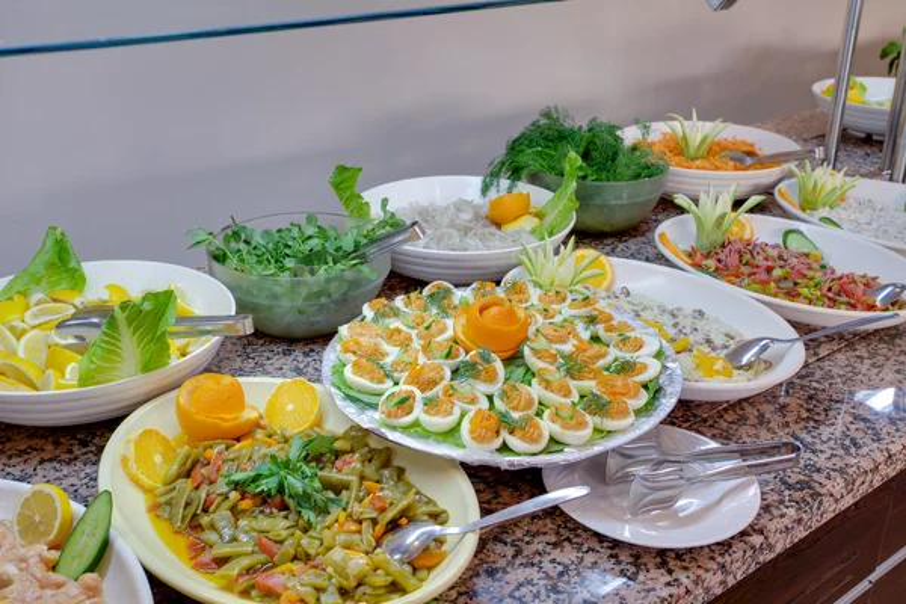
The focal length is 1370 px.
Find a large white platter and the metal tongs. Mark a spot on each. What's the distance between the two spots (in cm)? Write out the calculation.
Large white platter: pixel (515, 461), depth ~ 127.9 cm
Metal tongs: pixel (690, 473), depth ~ 127.3 cm
Offset across the image ~ 16.3 cm
Depth offset = 127.9 - 127.3 = 0.6 cm
Straight-line distance = sqrt(offset across the image**2 + depth offset**2) = sqrt(16.3**2 + 0.6**2) = 16.3 cm
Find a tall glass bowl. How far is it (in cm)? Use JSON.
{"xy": [302, 290], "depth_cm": 152.8}
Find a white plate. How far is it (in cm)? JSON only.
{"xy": [716, 307], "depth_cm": 167.6}
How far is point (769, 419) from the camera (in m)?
1.479
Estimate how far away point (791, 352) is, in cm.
153.2
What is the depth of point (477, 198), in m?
1.934
